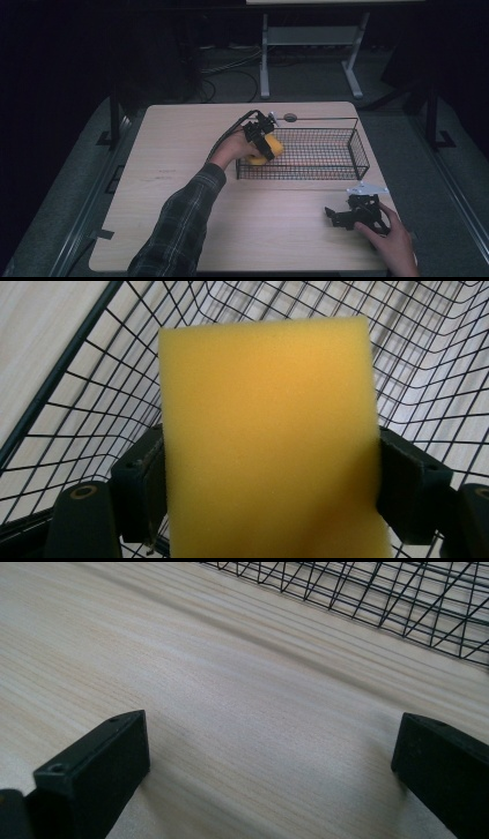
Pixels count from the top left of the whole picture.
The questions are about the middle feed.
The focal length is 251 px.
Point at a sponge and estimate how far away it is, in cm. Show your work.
Pixel: (267, 443)
Edge pixels: (165, 448), (378, 436)
Apparent span = √((378 - 165)² + (448 - 436)²) = 213 px
Actual span ≈ 6.9 cm
Depth = focal length · actual span / apparent span = 251 · 6.9 / 213 = 8.1 cm
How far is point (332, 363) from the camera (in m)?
0.08
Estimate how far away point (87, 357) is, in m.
0.16
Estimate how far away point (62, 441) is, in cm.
15.4
